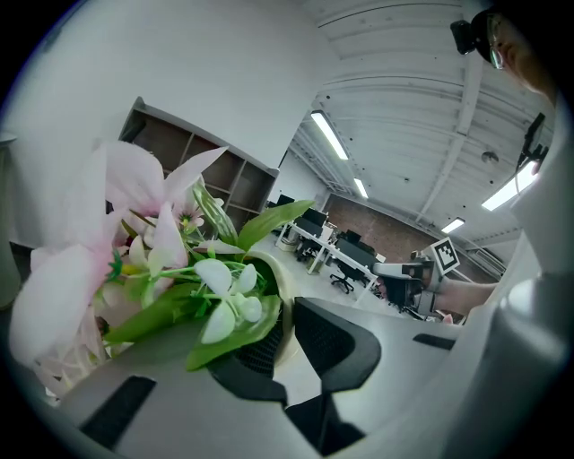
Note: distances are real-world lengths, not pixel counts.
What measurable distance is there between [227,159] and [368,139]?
272.8cm

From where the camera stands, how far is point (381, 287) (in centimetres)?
26.6

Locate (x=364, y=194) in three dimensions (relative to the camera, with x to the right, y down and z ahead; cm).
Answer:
(245.6, -115.8, 385.1)

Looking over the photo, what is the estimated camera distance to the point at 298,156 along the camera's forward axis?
405.9 centimetres

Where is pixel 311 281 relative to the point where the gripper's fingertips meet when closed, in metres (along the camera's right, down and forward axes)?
(0.483, 0.958, 2.433)

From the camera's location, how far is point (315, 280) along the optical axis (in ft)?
8.764

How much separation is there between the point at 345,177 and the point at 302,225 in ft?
8.328

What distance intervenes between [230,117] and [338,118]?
2307 millimetres

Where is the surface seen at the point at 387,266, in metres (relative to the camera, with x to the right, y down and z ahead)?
(0.207, 0.074, 0.234)

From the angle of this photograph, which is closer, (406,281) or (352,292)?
(406,281)

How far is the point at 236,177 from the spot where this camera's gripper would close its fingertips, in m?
0.786

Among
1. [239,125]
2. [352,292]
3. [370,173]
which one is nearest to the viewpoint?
[239,125]

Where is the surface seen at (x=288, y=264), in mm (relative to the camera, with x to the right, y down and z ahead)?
(36, 721, 2863)

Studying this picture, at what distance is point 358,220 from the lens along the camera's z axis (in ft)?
16.614

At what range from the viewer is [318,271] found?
10.283ft

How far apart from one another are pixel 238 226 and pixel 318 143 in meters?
3.208

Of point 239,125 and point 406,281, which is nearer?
point 406,281

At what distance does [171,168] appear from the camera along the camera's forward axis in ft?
1.862

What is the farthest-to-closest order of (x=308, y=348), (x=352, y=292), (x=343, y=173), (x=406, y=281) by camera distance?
(x=343, y=173)
(x=352, y=292)
(x=406, y=281)
(x=308, y=348)

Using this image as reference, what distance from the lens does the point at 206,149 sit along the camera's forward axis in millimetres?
651

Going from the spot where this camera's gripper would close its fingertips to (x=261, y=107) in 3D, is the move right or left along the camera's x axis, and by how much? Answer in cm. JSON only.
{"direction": "left", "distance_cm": 18.0}

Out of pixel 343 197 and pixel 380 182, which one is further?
pixel 343 197

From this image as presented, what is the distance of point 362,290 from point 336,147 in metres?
3.441

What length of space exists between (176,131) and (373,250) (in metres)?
4.400

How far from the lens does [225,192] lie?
721 mm

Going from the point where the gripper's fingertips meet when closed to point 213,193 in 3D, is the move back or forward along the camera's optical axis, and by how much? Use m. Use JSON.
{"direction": "forward", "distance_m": 0.672}

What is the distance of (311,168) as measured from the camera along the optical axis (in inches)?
174.43
